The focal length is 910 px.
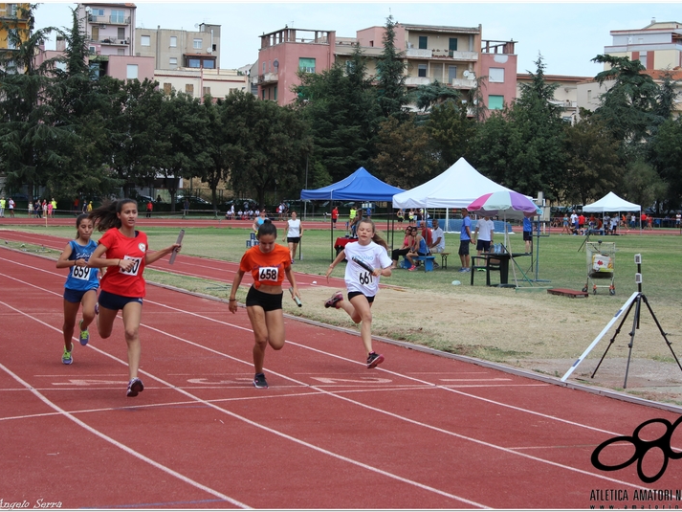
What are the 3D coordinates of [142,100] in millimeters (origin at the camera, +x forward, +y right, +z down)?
(71682, -15744, -12337)

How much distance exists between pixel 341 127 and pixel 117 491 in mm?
72348

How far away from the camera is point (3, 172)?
64.9m

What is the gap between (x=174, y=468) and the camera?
6.15m

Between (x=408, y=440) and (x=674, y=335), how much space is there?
7457 millimetres

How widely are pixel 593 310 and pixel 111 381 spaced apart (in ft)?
32.3

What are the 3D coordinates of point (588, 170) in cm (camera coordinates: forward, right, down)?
(6958, 1887, -648)

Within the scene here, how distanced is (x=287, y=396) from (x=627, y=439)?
3.11 meters

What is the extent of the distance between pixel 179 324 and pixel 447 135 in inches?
2448

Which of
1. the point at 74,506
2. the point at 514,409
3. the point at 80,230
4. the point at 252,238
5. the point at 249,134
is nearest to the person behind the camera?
the point at 74,506

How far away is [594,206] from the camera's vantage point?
4930 centimetres

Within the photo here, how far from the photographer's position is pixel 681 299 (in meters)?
18.4

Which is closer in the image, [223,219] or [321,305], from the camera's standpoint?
[321,305]

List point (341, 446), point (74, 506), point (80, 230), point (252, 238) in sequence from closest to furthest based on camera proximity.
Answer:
point (74, 506) → point (341, 446) → point (80, 230) → point (252, 238)

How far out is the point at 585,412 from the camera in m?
8.22

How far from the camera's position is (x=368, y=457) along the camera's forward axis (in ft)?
21.5

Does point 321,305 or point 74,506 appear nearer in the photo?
point 74,506

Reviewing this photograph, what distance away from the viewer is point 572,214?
61741 mm

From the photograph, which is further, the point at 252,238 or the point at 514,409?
the point at 252,238

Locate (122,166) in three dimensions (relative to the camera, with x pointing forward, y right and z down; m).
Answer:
(70.72, -17.03, -7.02)

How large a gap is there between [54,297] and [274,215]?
51.2 meters

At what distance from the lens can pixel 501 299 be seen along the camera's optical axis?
1801 cm

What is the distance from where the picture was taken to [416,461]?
6483 millimetres
